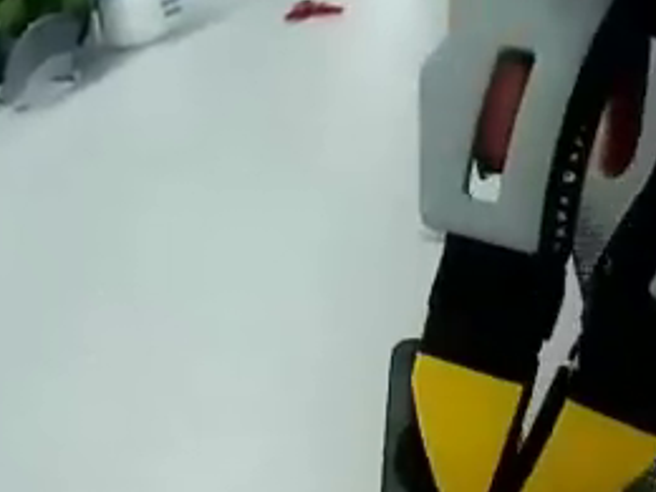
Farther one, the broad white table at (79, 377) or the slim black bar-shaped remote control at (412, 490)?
broad white table

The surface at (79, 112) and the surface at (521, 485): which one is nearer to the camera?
surface at (521, 485)

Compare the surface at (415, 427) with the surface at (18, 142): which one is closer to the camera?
surface at (415, 427)

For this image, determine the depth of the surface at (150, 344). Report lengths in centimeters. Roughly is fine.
20

